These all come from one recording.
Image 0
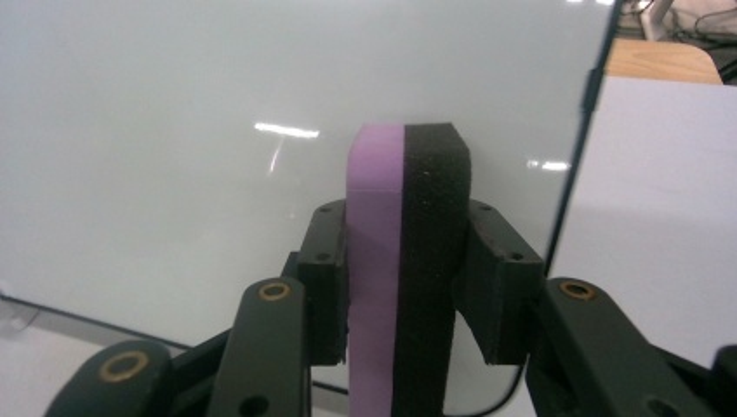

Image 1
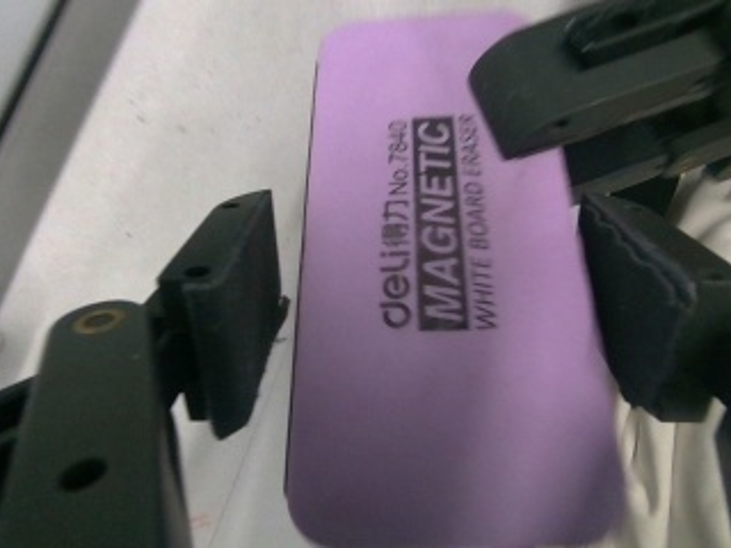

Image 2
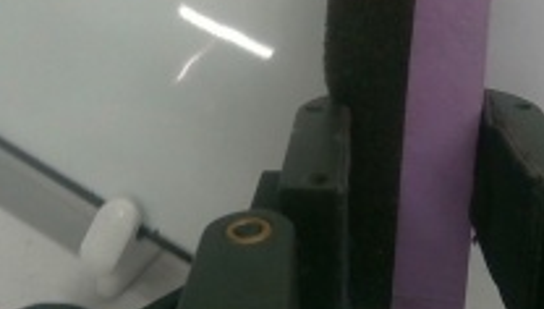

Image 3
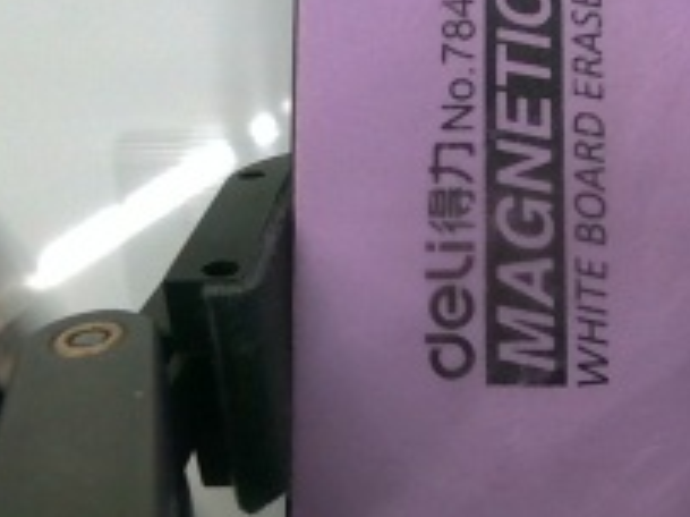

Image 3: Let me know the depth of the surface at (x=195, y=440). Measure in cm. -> About 8.8 centimeters.
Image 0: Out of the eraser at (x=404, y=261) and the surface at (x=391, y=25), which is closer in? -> The eraser at (x=404, y=261).
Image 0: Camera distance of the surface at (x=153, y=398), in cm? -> About 5.0 centimeters.
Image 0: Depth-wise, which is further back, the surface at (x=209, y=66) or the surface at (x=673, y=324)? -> The surface at (x=673, y=324).
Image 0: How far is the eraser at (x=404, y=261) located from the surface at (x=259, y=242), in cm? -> About 8.8 centimeters.
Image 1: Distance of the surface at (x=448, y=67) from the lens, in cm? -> About 10.8 centimeters.
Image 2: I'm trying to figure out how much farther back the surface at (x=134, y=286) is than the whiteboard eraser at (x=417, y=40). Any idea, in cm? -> About 10.4 centimeters.
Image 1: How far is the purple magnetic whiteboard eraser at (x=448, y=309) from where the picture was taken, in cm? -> About 9.3 centimeters.
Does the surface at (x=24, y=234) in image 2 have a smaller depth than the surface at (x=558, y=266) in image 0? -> Yes.
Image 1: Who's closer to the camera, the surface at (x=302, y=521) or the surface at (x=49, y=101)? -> The surface at (x=302, y=521).
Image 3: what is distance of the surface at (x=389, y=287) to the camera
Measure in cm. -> About 9.3 centimeters.
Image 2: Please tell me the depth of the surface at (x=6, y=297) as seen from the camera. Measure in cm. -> About 18.8 centimeters.
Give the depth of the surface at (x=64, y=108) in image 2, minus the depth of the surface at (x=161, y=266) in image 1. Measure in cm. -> 2.5 centimeters.
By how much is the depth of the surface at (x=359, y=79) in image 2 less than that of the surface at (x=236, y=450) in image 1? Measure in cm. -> 7.0 centimeters.
